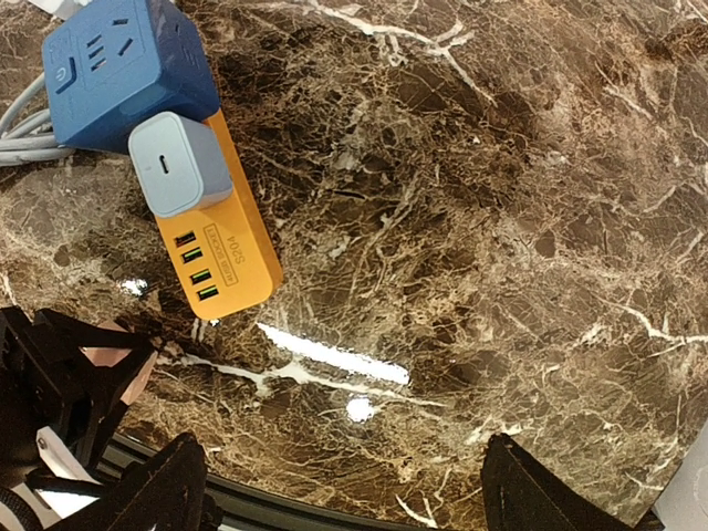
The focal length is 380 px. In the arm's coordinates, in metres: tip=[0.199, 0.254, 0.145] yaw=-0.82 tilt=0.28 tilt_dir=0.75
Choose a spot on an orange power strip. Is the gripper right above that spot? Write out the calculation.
Orange power strip: pixel (219, 246)
Spot straight below the gripper: (345, 316)
Gap right in the image ≈ -0.065 m
Gap up in the image ≈ 0.047 m
Image right, in the arm's axes = (cos(yaw), sin(yaw)) = (cos(-0.82), sin(-0.82)) = (0.682, -0.731)
Image up, in the arm's axes = (-sin(yaw), cos(yaw)) = (0.731, 0.682)
Move = gap right × image right + gap up × image up = -0.065 × (0.682, -0.731) + 0.047 × (0.731, 0.682) = (-0.010, 0.080) m
Target = tip + move = (0.199, 0.254) + (-0.010, 0.080) = (0.189, 0.334) m
Distance to move = √((-0.010)² + 0.080²) = 0.081 m
Lined up (within 0.02 m)? 0.081 ≥ 0.02, so no
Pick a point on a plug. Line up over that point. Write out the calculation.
Plug: pixel (175, 152)
Spot straight below the gripper: (345, 316)
Gap right in the image ≈ -0.068 m
Gap up in the image ≈ 0.090 m
Image right, in the arm's axes = (cos(yaw), sin(yaw)) = (cos(-0.82), sin(-0.82)) = (0.682, -0.731)
Image up, in the arm's axes = (-sin(yaw), cos(yaw)) = (0.731, 0.682)
Move = gap right × image right + gap up × image up = -0.068 × (0.682, -0.731) + 0.090 × (0.731, 0.682) = (0.019, 0.111) m
Target = tip + move = (0.199, 0.254) + (0.019, 0.111) = (0.218, 0.365) m
Distance to move = √(0.019² + 0.111²) = 0.113 m
Lined up before the move (within 0.02 m)? 0.113 ≥ 0.02, so no
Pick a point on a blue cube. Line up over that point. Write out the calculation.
Blue cube: pixel (126, 61)
Spot straight below the gripper: (345, 316)
Gap right in the image ≈ -0.082 m
Gap up in the image ≈ 0.126 m
Image right, in the arm's axes = (cos(yaw), sin(yaw)) = (cos(-0.82), sin(-0.82)) = (0.682, -0.731)
Image up, in the arm's axes = (-sin(yaw), cos(yaw)) = (0.731, 0.682)
Move = gap right × image right + gap up × image up = -0.082 × (0.682, -0.731) + 0.126 × (0.731, 0.682) = (0.036, 0.146) m
Target = tip + move = (0.199, 0.254) + (0.036, 0.146) = (0.235, 0.400) m
Distance to move = √(0.036² + 0.146²) = 0.150 m
Lined up before the move (within 0.02 m)? 0.150 ≥ 0.02, so no
